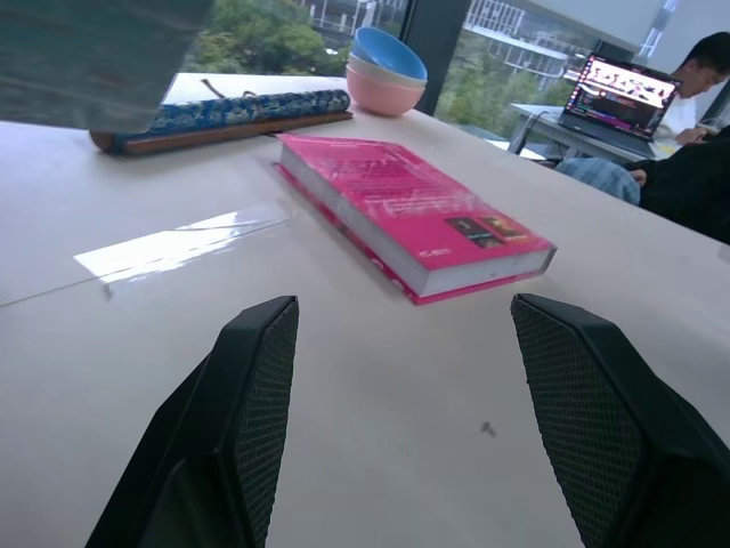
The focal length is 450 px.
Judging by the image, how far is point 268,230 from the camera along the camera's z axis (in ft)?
1.048

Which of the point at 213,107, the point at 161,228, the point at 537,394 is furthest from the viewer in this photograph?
the point at 213,107

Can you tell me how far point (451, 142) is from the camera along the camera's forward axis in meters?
0.690

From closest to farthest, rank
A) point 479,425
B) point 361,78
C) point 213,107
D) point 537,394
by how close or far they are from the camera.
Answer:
point 537,394
point 479,425
point 213,107
point 361,78

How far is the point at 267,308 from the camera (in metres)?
0.089

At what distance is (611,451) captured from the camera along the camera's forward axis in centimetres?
6.4

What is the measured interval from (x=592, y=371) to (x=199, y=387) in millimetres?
60

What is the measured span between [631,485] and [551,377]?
0.026m

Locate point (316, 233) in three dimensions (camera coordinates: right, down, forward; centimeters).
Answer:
(-3.6, -3.2, 33.2)

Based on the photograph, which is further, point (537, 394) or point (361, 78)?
point (361, 78)

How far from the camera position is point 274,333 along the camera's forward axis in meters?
0.080

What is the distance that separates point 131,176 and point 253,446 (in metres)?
0.334

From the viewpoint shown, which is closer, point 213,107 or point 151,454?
point 151,454

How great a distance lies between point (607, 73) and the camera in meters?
1.255

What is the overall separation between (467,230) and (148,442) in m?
0.313

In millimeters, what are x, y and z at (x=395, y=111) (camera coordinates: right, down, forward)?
(48, -271, 733)

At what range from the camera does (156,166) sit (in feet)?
1.196

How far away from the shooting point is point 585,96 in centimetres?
130.0

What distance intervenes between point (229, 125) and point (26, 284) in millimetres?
292

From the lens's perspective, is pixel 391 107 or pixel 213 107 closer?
pixel 213 107

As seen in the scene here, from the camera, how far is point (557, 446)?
0.264ft

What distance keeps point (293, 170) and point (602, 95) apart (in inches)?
48.72

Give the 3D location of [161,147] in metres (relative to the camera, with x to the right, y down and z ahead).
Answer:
(-0.177, -0.112, 0.386)
